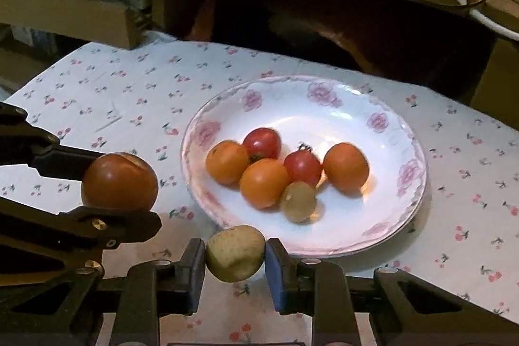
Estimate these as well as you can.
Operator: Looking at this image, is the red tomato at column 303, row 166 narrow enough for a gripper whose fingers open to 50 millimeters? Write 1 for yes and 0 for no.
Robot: 1
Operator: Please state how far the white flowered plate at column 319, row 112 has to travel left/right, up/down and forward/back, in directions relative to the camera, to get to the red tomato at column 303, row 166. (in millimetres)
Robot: 28 millimeters to the left, then 48 millimeters down, then 66 millimeters back
